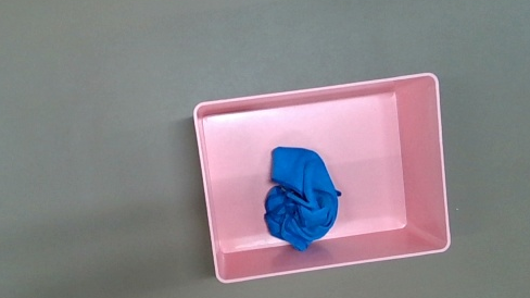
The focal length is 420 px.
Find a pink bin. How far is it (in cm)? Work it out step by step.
Pixel: (375, 131)
Edge pixels: (206, 193), (443, 162)
Span in the image = √((443 − 206)² + (193 − 162)²) = 239 px
True span ≈ 33.6 cm
Depth = focal length × true span / span in the image = 420 × 33.6 / 239 = 59.0 cm
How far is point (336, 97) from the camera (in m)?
0.62
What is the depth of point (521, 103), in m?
0.64
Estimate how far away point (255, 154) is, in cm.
64.2
